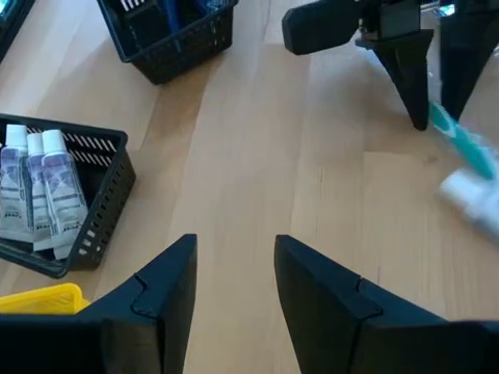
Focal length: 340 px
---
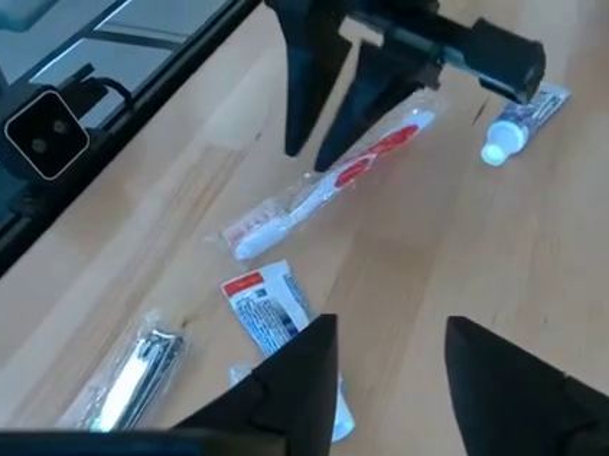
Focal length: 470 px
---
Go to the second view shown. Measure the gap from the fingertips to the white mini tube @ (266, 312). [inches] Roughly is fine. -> ~5 inches
